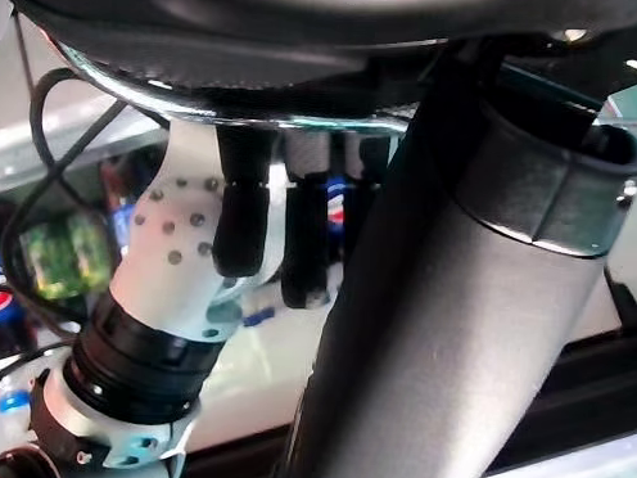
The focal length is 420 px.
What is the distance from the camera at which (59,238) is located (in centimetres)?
51.5

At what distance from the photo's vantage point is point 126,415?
220 millimetres

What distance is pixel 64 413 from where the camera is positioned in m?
0.22

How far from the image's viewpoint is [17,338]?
47.7cm

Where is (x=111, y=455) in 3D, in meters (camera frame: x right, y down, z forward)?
(-0.103, 0.108, 0.218)

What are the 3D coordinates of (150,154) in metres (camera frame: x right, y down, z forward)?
(-0.176, -0.089, 0.446)

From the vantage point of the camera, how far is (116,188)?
45.9 centimetres

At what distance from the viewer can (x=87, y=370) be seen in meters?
0.22

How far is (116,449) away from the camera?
21.8 cm

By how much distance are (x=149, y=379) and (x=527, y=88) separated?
220mm

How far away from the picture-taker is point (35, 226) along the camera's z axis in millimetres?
512
